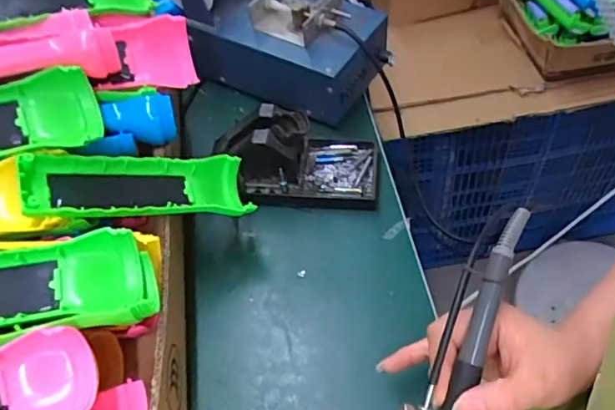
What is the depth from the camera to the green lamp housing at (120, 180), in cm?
36.5
